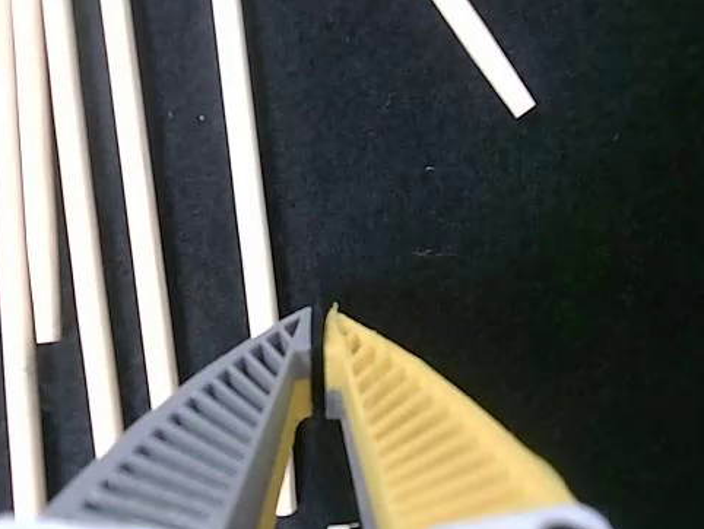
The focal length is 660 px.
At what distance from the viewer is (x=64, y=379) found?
0.486 ft

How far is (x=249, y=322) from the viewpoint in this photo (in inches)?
5.68

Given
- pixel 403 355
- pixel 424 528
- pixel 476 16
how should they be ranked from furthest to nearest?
pixel 476 16
pixel 403 355
pixel 424 528

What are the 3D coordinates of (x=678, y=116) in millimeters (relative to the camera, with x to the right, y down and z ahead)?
(67, -30, 136)

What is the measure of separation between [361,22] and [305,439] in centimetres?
9.0

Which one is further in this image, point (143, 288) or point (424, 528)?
point (143, 288)

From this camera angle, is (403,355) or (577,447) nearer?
(403,355)

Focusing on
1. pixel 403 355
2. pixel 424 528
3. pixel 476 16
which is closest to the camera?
pixel 424 528

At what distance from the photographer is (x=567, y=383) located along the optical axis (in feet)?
0.456

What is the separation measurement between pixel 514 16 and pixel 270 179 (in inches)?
2.45

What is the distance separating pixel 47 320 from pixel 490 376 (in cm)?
9.6

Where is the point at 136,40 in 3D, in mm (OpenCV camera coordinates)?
(-48, -50, 145)

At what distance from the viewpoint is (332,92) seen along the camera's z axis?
0.141 metres

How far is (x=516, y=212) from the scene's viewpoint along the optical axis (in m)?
0.139

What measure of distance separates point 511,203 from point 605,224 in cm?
1.9

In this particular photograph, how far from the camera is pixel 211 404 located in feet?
0.329

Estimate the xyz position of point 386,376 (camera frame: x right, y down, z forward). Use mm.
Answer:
(6, 18, 109)

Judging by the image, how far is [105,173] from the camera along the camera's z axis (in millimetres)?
146

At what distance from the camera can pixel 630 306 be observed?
0.137 m

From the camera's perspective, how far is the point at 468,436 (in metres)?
0.094

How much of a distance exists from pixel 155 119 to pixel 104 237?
29 mm

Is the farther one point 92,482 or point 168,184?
point 168,184

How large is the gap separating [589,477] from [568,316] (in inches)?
1.29
